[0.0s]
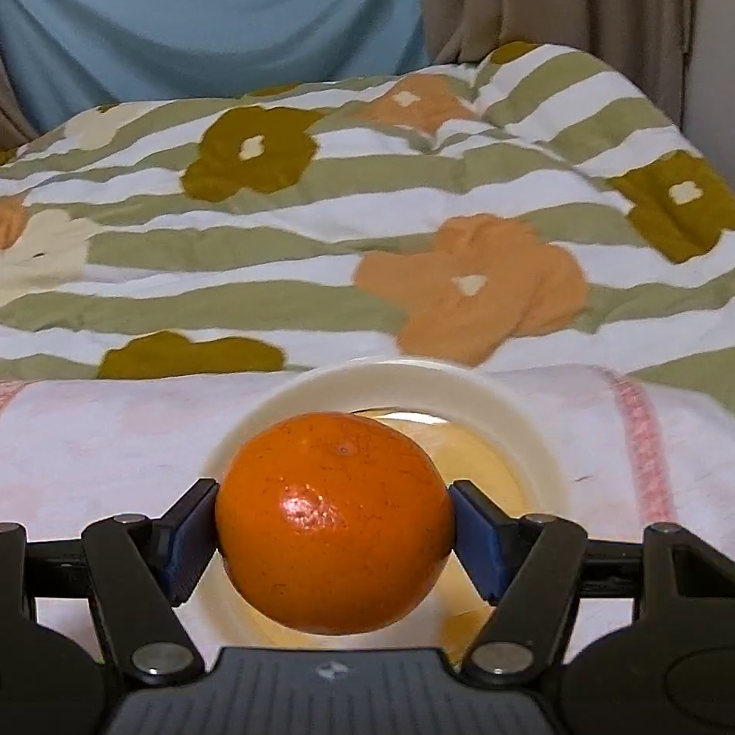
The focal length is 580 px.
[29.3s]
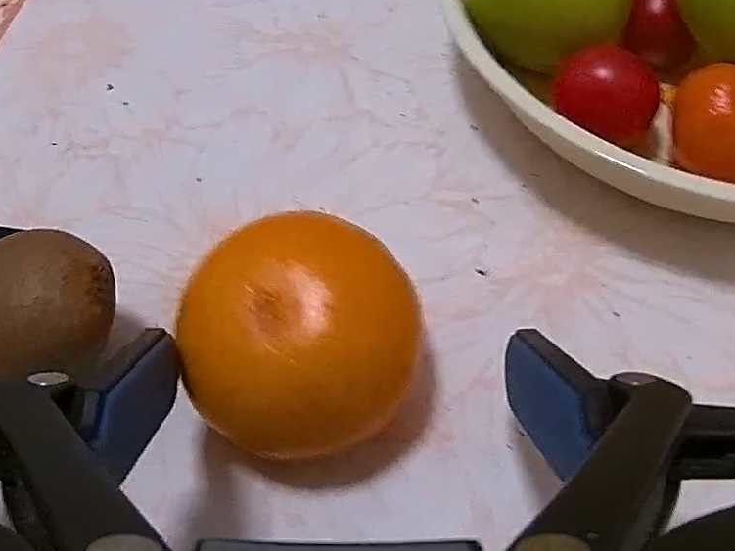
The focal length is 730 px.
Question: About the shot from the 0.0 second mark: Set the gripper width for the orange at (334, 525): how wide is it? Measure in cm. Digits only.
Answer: 5.2

